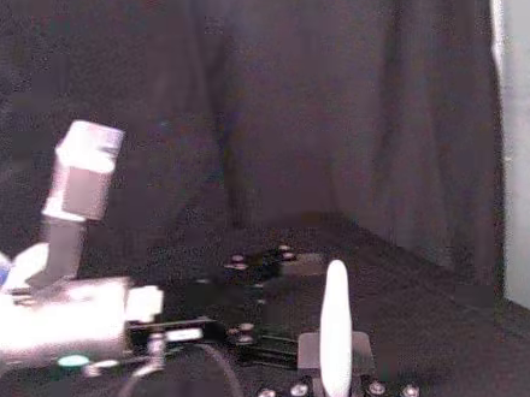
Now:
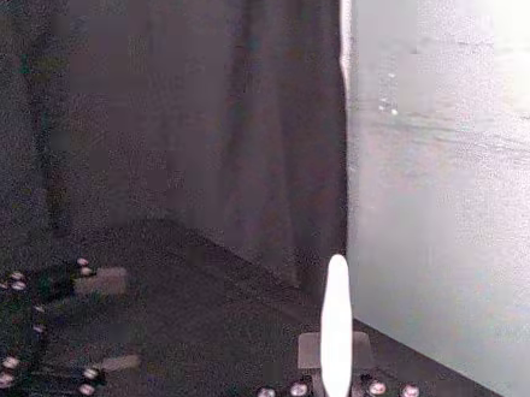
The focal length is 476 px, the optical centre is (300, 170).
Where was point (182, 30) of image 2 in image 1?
[336, 35]
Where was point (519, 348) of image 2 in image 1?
out of view
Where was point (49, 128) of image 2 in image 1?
[228, 133]
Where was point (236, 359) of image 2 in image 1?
[410, 337]
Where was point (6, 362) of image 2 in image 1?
[242, 326]
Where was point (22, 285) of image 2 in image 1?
[244, 266]
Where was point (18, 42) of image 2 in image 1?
[202, 62]
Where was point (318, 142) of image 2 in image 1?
[471, 132]
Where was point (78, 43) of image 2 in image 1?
[249, 57]
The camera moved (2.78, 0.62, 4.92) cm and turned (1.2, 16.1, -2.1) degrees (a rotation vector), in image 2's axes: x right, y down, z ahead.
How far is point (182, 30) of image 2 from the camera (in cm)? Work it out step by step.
Match in image 1: (336, 35)
Lens distortion: small
With the camera's turn undone = (336, 35) rotated by (-1.2, -16.1, 2.1) degrees = (206, 43)
Parallax in x = 206 - 182 = 24 px
Pixels from centre = 206 - 300 = -94 px
Depth = (focal length * move right - pixels from centre * move ahead) / parallax = (476 * 2.78 - (-94) * 4.92) / 24 = (1323.28 - (-462.48)) / 24 = 1785.76 / 24 = 74.4 cm
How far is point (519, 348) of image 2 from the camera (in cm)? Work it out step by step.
Match in image 1: out of view, so can't triangulate
Depth by eye ≈ 69.3 cm
